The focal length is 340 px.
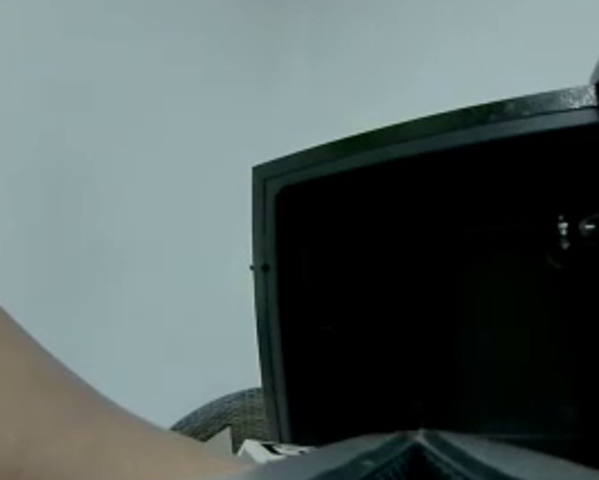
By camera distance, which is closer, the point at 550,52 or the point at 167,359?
the point at 550,52

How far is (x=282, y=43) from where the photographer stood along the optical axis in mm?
1329

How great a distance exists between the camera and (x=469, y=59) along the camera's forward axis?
2.654ft

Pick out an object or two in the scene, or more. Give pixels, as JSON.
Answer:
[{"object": "fridge", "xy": [462, 287]}]

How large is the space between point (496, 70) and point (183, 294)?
1.054 metres

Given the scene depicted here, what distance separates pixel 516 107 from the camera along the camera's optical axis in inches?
8.62

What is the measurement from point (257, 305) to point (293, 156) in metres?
0.158

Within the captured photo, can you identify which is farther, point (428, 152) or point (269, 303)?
point (269, 303)

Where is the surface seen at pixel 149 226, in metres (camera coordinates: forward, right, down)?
(0.960, -0.409, -0.038)

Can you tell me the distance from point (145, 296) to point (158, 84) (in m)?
0.606

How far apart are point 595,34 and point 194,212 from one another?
47.66 inches

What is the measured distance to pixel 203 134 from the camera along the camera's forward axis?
1108 millimetres

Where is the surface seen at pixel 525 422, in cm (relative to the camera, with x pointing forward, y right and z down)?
(38.3, 31.6, 27.5)

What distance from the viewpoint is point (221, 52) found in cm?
117.8

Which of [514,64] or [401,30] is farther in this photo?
[401,30]

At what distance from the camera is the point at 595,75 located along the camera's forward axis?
179 millimetres

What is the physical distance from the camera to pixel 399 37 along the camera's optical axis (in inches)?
38.28

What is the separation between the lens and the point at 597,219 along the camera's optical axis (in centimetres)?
20.1
